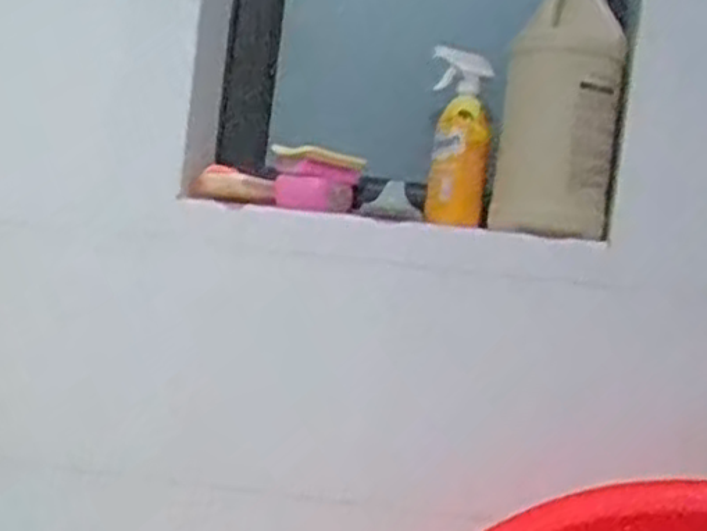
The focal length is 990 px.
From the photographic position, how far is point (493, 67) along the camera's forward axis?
1.274m

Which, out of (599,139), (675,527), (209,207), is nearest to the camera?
(675,527)

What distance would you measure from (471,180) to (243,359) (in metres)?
0.429

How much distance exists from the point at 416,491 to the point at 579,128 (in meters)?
0.718

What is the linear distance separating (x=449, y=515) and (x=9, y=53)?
985 mm

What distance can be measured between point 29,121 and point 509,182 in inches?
24.75

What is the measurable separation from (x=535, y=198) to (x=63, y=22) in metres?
0.635

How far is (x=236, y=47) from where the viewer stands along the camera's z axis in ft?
4.418

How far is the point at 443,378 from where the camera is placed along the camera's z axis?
1501 millimetres

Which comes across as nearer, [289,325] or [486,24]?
[486,24]

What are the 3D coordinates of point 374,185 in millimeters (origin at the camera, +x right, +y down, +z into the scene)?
(26, -100, 1238)

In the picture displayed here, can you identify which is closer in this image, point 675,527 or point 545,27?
point 675,527

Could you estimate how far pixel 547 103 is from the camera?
3.879ft

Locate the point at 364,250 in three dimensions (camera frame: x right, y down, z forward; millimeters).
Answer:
(14, -19, 1284)

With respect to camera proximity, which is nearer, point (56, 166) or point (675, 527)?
point (675, 527)

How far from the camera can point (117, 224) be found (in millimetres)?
1334

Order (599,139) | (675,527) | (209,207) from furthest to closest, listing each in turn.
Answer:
(209,207) → (599,139) → (675,527)

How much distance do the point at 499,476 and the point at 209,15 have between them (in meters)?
0.827

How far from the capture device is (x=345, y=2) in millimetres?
1390

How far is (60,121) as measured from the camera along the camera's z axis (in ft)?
4.284

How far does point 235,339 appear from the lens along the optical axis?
1.409 metres

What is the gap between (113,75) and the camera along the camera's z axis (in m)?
1.275

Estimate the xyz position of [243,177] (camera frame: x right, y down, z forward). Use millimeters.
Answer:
(-136, -109, 1236)
